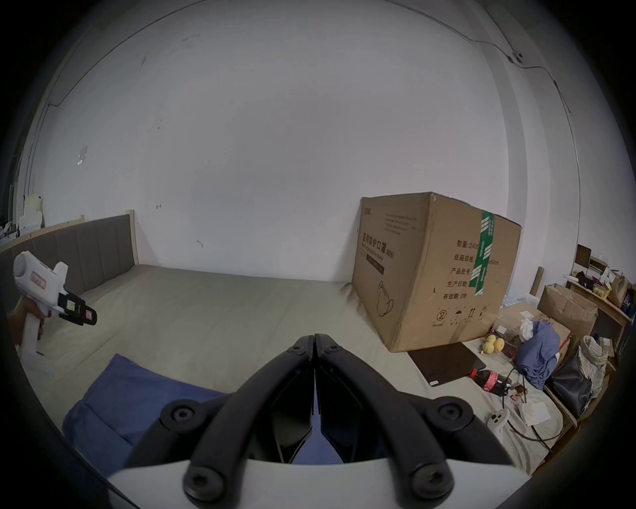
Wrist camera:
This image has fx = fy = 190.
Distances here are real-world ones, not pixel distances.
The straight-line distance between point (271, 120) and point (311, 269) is 0.886 meters.
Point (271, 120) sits 0.844 meters from the camera.
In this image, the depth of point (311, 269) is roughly 1.079 meters.
